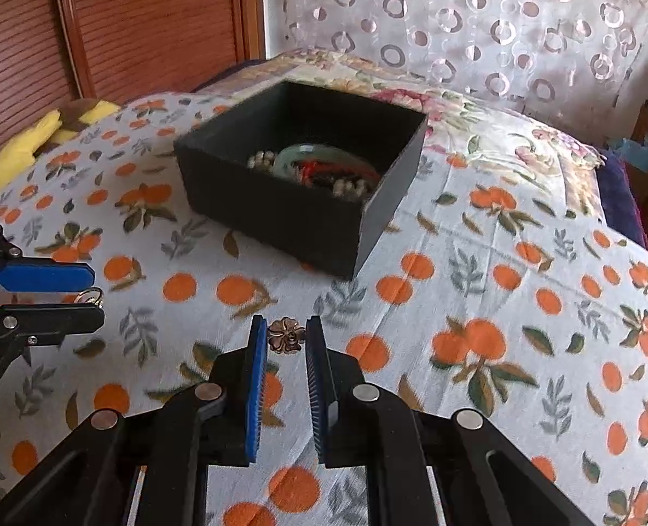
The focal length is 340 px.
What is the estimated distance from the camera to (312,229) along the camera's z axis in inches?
6.76

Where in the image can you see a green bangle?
[288,153]

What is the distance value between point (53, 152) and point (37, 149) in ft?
0.755

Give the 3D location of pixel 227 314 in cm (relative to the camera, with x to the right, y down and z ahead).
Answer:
(-5.1, 2.7, 17.2)

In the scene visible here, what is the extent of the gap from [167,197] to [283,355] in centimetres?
15.7

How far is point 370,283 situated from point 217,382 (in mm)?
121

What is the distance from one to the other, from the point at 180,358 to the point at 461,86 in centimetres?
209.8

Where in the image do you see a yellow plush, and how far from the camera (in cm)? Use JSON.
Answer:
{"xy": [25, 144], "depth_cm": 37.5}

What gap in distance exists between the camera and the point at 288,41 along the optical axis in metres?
1.917

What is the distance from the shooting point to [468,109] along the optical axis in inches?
40.14

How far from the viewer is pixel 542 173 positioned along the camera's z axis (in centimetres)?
79.4

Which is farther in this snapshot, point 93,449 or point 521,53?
point 521,53

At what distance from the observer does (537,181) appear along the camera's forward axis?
76.0cm

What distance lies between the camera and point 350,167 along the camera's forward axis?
0.222 metres

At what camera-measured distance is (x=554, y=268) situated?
203 millimetres

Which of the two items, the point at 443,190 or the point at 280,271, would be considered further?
the point at 443,190

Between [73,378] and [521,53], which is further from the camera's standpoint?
[521,53]

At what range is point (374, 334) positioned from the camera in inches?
6.63

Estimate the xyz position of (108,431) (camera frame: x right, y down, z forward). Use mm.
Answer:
(-48, 40, 58)
